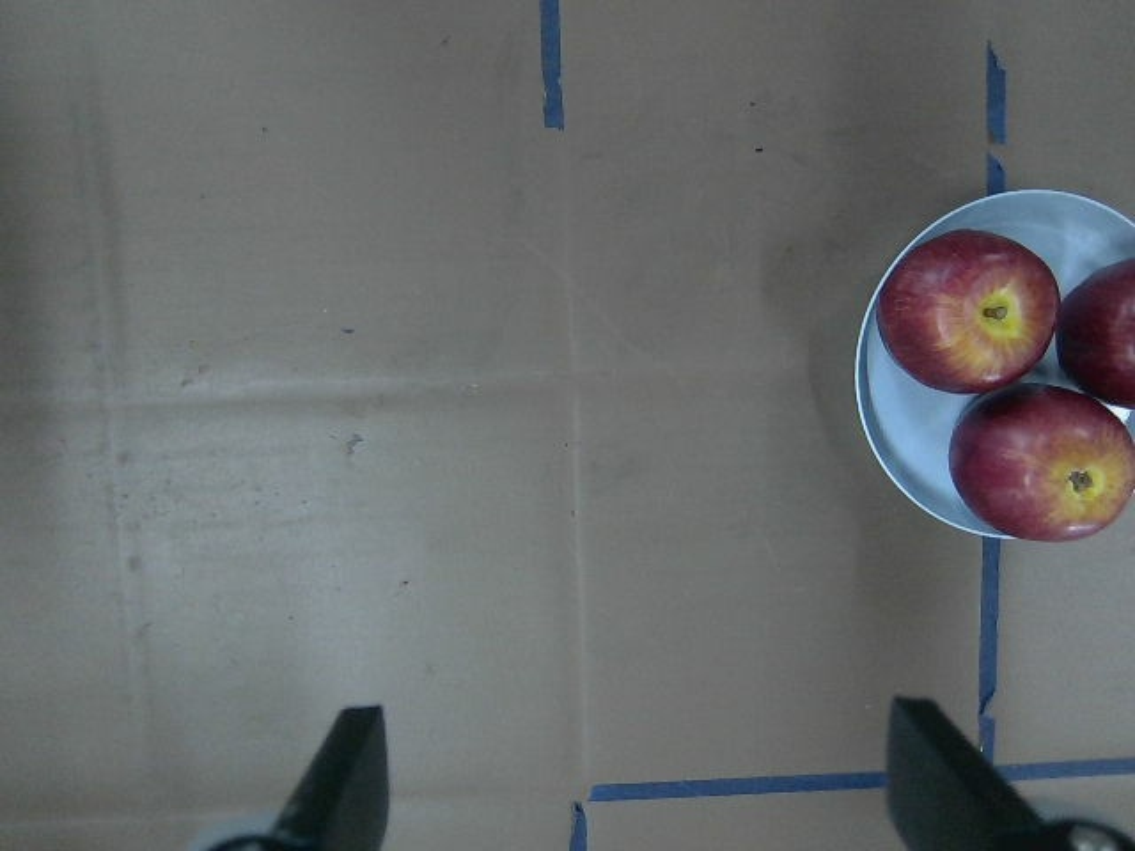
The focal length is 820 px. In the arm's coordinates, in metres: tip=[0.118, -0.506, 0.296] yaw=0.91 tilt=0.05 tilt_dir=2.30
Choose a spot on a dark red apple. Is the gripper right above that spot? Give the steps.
Dark red apple: pixel (1096, 311)
Spot straight below the gripper: (591, 509)
Offset right in the picture ≈ 0.246 m
Offset up in the picture ≈ 0.100 m
Picture right, in the arm's axes = (cos(yaw), sin(yaw)) = (cos(0.91), sin(0.91)) = (0.614, 0.790)
Picture up, in the arm's axes = (-sin(yaw), cos(yaw)) = (-0.790, 0.614)
Move = offset right · picture right + offset up · picture up = 0.246 · (0.614, 0.790) + 0.100 · (-0.790, 0.614) = (0.072, 0.256) m
New position = tip + move = (0.118, -0.506) + (0.072, 0.256) = (0.190, -0.250) m
Distance to move = √(0.072² + 0.256²) = 0.266 m
Lined up (within 0.02 m)? 0.266 ≥ 0.02, so no
